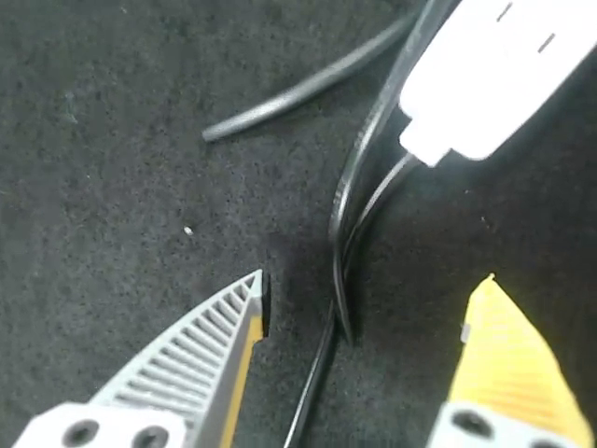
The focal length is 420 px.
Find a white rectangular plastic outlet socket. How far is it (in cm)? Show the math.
Location: (498, 58)
Endpoints: (445, 24), (537, 108)
Apparent size = sqrt((537 - 445)^2 + (108 - 24)^2) = 125 px
Actual size: about 3.0 cm
Distance from the camera = focal length * actual size / apparent size = 420 * 3.0 / 125 = 10.1 cm
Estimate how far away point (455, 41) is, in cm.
10.3
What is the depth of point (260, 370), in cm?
14.0
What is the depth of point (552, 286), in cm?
12.4
